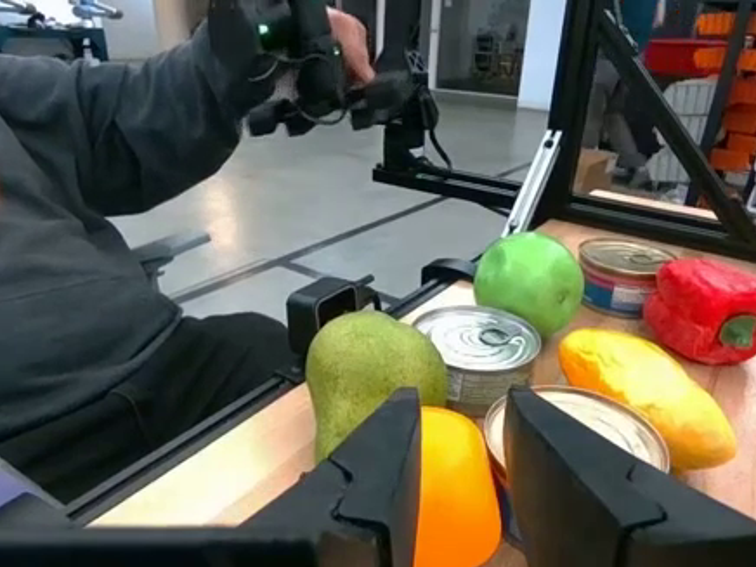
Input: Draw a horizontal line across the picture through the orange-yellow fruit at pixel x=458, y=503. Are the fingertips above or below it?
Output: Above.
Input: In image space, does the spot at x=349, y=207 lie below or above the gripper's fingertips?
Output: Above.
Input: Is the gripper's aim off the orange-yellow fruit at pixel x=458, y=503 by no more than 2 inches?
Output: No.
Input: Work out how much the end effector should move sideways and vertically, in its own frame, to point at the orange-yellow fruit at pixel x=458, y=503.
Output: Right: 0.4 inches, down: 3.4 inches.
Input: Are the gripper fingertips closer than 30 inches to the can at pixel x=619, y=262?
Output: Yes.
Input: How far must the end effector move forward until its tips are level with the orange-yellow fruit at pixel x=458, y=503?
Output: 3.0 inches.
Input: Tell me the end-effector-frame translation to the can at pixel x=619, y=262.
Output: Right: 6.8 inches, down: 2.8 inches, forward: 14.4 inches.
